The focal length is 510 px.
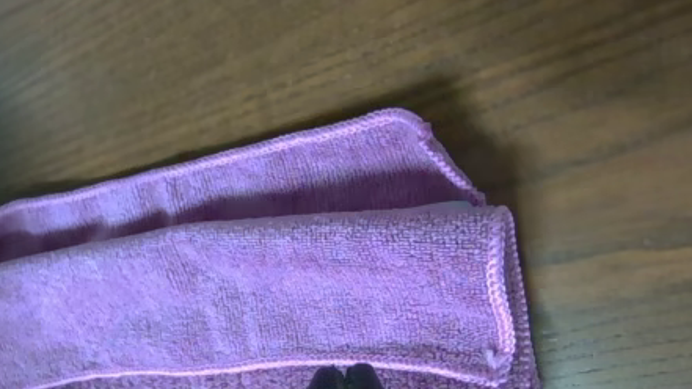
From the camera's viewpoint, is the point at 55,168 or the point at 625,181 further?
the point at 55,168

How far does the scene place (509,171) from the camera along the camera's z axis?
0.178 metres

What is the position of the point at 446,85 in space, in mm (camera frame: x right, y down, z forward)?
(36, -39, 184)

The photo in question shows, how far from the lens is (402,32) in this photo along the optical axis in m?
0.189

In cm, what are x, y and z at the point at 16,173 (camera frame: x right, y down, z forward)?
(-17.9, -1.1, 27.3)

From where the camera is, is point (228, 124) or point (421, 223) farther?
point (228, 124)

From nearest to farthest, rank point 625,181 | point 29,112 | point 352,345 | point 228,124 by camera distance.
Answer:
point 625,181, point 352,345, point 228,124, point 29,112

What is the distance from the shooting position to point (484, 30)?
178mm

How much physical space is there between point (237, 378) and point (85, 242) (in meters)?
0.108

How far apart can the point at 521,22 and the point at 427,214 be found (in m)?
0.071

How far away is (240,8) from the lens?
21.3cm

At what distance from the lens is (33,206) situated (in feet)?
0.853

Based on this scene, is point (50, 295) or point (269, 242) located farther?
point (50, 295)

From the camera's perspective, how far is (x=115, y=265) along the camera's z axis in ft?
0.741

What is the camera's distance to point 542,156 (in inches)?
6.86

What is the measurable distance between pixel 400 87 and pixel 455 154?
0.106 feet

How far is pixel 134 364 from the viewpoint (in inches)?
9.22

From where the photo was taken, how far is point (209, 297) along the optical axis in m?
0.213

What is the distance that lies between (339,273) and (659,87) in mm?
121

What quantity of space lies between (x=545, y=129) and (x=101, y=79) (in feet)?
0.659

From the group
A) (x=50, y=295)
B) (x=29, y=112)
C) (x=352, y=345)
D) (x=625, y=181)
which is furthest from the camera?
(x=29, y=112)

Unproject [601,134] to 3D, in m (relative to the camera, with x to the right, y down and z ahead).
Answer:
(0.083, -0.019, 0.167)

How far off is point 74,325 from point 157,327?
0.052 metres
